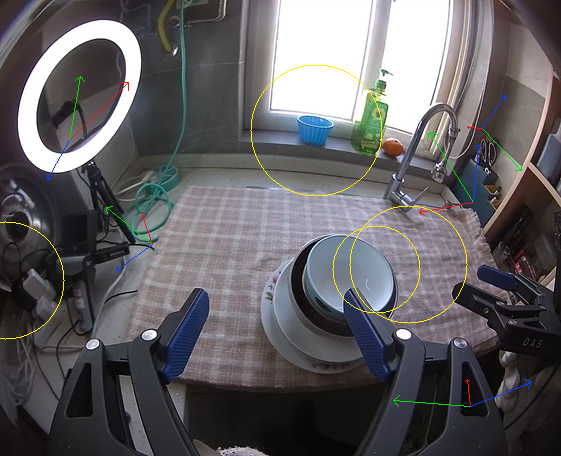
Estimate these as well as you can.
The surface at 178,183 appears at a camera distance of 20.8 inches.
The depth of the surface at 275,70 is 20.0 inches.
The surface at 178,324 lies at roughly 3.3 inches from the camera.
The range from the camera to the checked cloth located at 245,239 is 15.1 inches.
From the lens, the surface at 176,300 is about 11.5 inches away.
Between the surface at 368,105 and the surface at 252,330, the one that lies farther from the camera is the surface at 368,105.
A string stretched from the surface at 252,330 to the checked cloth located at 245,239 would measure 6.5 inches.
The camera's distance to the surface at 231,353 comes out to 9.9 inches.
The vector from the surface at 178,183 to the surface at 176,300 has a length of 13.9 inches.
